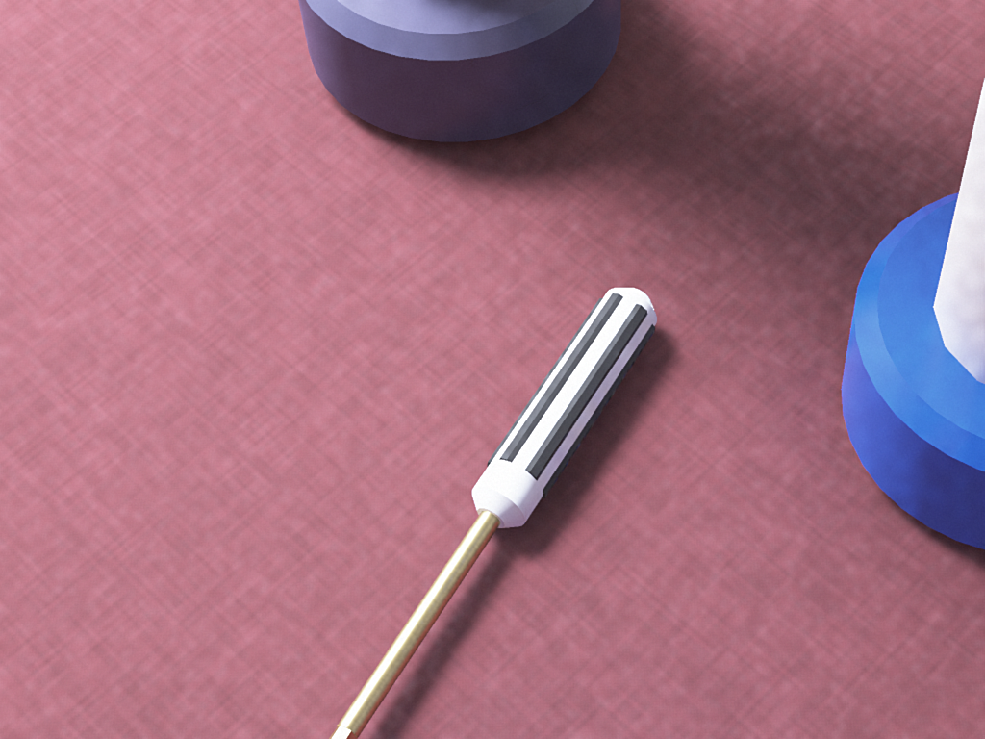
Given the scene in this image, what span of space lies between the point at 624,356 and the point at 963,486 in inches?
2.99

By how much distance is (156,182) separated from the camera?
43.8 centimetres

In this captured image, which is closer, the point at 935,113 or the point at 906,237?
the point at 906,237

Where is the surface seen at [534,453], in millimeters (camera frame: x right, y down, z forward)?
(8, 17, 375)

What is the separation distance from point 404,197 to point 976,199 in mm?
150

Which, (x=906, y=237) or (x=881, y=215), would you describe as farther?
(x=881, y=215)

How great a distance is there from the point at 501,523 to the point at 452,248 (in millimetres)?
76

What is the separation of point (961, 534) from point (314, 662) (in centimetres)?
12.8

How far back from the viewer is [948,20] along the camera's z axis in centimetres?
45.1

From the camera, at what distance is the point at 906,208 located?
42.0cm

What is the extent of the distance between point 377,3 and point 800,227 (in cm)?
10.6

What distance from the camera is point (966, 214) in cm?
33.1

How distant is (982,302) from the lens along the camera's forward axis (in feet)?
1.104

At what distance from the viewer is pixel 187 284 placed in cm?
42.1

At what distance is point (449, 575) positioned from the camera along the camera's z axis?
365 mm

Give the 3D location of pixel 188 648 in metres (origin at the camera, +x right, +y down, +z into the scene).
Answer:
(-0.060, 0.055, 0.370)

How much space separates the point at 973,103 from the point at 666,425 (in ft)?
0.374

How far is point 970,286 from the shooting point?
33.8 centimetres

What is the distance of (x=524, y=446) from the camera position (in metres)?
0.376

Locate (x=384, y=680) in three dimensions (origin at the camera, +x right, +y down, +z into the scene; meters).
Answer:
(-0.020, 0.058, 0.354)
